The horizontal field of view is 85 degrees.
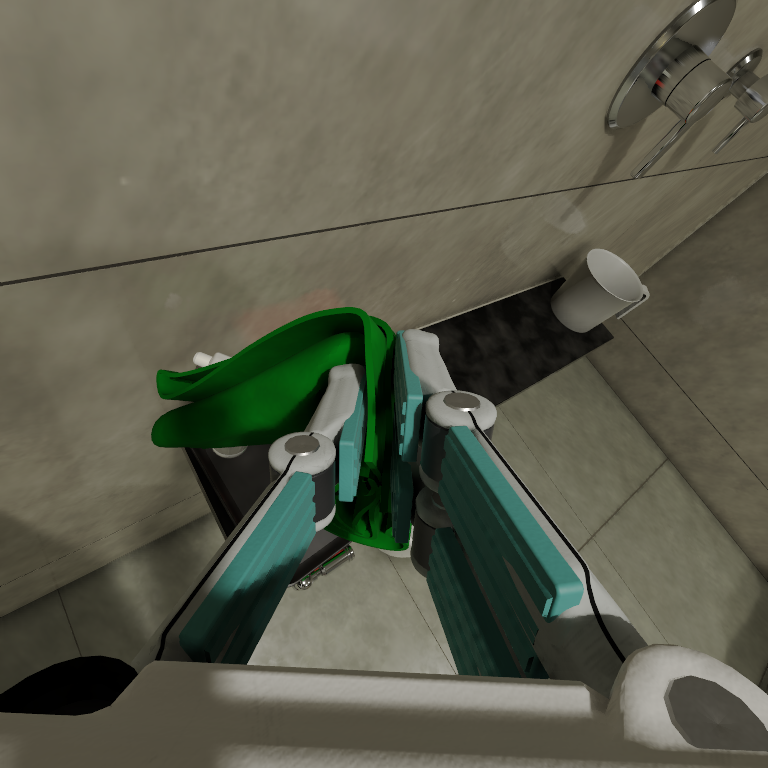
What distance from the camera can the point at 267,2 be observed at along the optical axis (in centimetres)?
19.4

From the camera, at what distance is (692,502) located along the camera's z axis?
5.328ft

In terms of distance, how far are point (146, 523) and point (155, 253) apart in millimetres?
695

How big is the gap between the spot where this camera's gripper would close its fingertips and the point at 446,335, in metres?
0.603

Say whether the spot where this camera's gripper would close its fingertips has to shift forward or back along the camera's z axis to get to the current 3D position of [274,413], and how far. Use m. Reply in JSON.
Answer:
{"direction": "forward", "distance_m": 0.039}

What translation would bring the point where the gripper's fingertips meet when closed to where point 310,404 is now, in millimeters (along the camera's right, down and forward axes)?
(-28, -1, 34)

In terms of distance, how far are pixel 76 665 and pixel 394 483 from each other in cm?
7.5

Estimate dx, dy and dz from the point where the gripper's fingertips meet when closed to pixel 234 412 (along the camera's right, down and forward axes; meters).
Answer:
(-0.063, 0.003, 0.050)

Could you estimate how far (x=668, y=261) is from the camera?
57.65 inches

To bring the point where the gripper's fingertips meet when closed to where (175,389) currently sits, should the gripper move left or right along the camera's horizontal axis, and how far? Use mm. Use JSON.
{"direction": "left", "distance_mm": 113}

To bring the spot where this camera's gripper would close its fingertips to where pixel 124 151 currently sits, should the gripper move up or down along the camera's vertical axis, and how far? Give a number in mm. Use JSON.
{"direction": "up", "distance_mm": 128}

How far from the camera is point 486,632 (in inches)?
2.80

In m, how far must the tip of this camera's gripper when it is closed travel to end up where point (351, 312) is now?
0.034

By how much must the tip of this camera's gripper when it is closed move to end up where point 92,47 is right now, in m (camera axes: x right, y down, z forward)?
(-0.119, -0.148, 0.044)

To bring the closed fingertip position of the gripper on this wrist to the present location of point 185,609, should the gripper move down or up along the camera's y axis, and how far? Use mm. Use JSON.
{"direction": "down", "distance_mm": 22}

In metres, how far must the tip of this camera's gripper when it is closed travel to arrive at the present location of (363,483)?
0.025

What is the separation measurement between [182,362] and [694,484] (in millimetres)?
1927

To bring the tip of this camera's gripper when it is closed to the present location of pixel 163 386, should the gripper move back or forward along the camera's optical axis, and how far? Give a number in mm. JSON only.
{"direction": "forward", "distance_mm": 97}

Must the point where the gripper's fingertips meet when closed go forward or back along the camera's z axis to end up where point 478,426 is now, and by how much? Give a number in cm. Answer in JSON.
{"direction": "back", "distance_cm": 4.8}

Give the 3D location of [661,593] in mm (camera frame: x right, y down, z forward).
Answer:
(902, 681, 1368)
